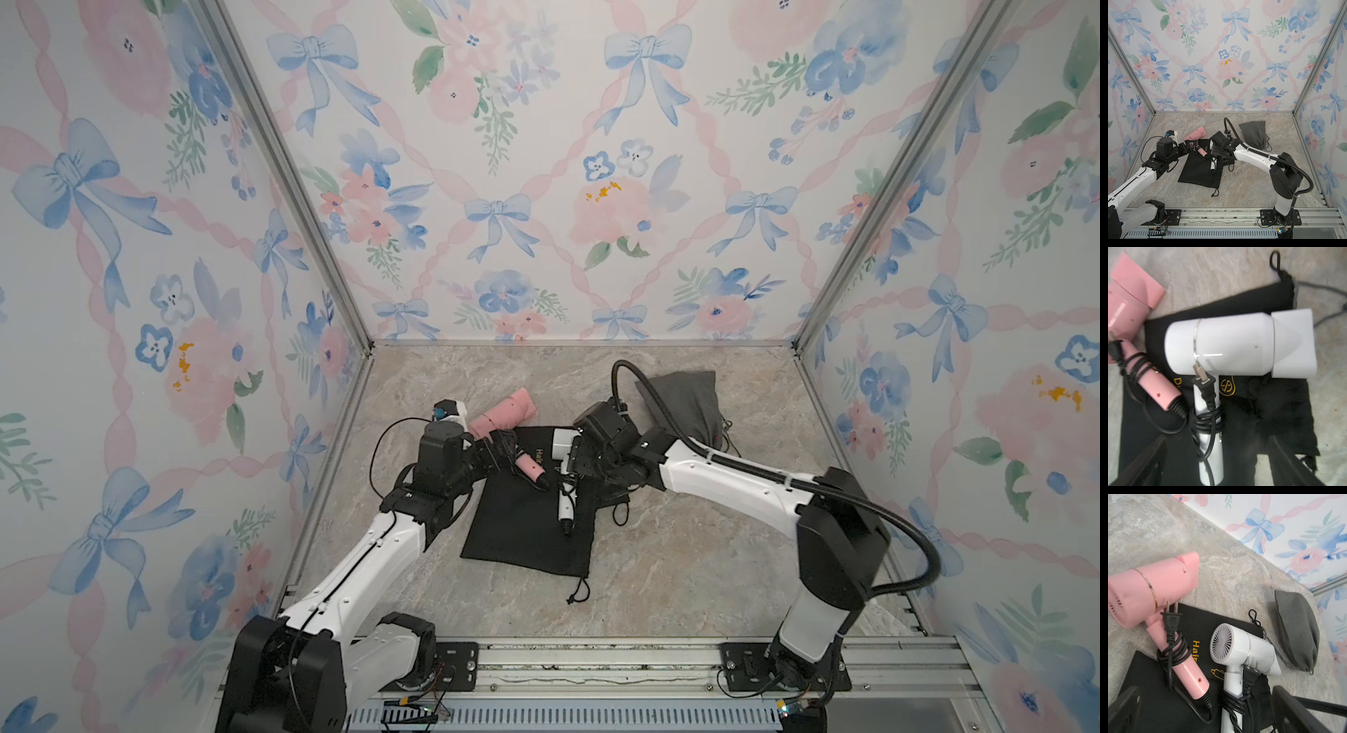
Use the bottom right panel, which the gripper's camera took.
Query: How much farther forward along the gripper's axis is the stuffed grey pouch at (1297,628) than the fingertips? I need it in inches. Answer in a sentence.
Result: Projected onto the approach axis, the distance from the fingertips to the stuffed grey pouch at (1297,628) comes to 11.2 in.
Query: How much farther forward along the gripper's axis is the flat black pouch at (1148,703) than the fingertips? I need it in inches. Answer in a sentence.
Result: Projected onto the approach axis, the distance from the fingertips to the flat black pouch at (1148,703) comes to 2.4 in.
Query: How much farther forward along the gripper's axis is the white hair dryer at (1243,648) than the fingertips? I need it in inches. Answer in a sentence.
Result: Projected onto the approach axis, the distance from the fingertips to the white hair dryer at (1243,648) comes to 5.1 in.
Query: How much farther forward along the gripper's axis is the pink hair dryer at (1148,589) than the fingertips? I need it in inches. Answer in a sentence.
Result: Projected onto the approach axis, the distance from the fingertips to the pink hair dryer at (1148,589) comes to 4.6 in.
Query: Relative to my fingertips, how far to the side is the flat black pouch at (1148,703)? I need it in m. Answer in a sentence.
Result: The lateral move that lines the hand up with the flat black pouch at (1148,703) is 0.077 m to the left.
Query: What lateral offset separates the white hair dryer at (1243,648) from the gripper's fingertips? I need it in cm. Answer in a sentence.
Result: The side offset from the fingertips to the white hair dryer at (1243,648) works out to 6.1 cm to the right.
